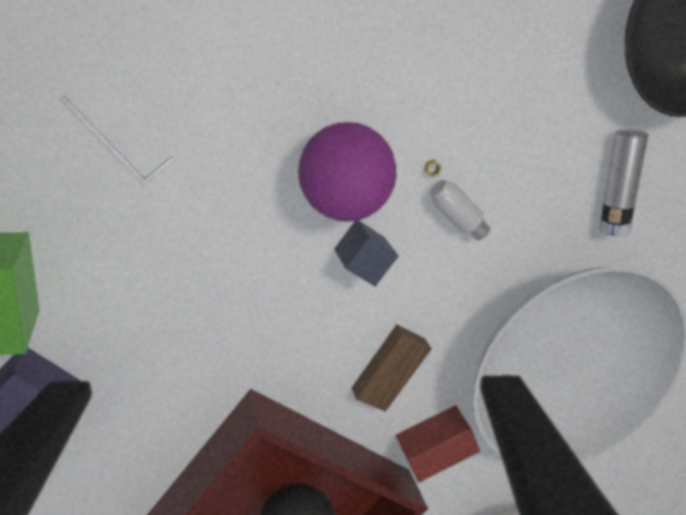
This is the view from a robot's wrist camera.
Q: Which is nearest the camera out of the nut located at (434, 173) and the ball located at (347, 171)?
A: the ball
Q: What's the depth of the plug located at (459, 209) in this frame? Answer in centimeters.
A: about 42.1 centimetres
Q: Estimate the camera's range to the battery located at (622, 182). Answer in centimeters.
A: about 44.3 centimetres
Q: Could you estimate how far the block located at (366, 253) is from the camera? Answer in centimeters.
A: about 40.3 centimetres
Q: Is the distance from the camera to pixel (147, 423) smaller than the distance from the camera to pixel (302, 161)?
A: no
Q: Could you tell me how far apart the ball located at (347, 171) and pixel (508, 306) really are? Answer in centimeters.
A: about 19.6 centimetres
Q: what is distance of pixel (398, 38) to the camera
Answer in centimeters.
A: about 38.7 centimetres
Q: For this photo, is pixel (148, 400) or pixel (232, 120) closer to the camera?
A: pixel (232, 120)
